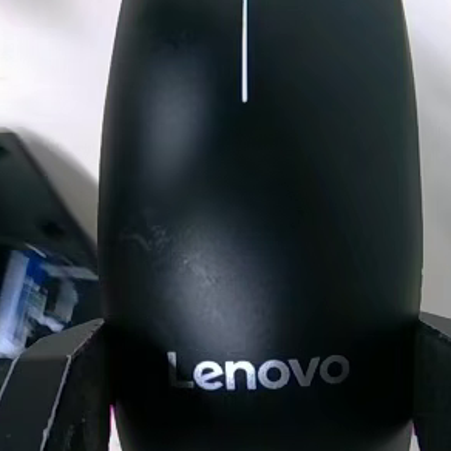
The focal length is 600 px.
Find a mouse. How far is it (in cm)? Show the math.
Location: (263, 200)
Endpoints: (99, 240), (420, 240)
Size in the image = 420 - 99 = 321 px
True size: about 5.0 cm
Depth = focal length * true size / size in the image = 600 * 5.0 / 321 = 9.3 cm
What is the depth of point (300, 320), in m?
0.083
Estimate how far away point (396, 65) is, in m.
0.095
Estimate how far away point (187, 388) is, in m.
0.085
